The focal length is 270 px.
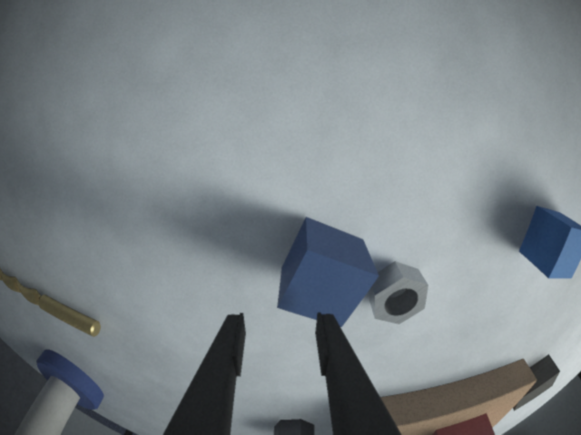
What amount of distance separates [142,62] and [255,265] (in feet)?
0.34

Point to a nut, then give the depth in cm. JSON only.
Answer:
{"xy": [400, 303], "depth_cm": 12.3}

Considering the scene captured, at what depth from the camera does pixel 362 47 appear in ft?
0.28

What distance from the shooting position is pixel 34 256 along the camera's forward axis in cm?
13.2

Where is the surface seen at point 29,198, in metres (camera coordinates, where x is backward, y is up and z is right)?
(-0.114, 0.012, -0.165)

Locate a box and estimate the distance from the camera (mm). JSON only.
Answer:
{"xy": [461, 400], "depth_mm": 147}

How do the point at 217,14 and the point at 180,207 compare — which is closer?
the point at 217,14

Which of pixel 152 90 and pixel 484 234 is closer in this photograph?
pixel 152 90

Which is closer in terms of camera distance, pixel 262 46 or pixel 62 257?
pixel 262 46

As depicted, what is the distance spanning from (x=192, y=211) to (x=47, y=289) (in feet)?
0.52

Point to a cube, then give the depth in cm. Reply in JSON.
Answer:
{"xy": [555, 243], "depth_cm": 8.9}

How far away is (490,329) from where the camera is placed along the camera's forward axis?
0.14 metres

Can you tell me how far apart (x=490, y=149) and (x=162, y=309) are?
190 mm

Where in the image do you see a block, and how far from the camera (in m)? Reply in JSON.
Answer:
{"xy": [325, 273], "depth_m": 0.090}

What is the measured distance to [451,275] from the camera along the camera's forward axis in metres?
0.12

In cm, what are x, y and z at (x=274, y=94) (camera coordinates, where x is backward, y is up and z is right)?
(-9.3, 4.6, -0.6)

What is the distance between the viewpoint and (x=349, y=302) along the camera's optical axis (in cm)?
9.5

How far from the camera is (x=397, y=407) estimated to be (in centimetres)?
15.8

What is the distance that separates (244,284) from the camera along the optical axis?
127 millimetres

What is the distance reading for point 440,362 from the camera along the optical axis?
6.04 inches

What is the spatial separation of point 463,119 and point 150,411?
0.35 m
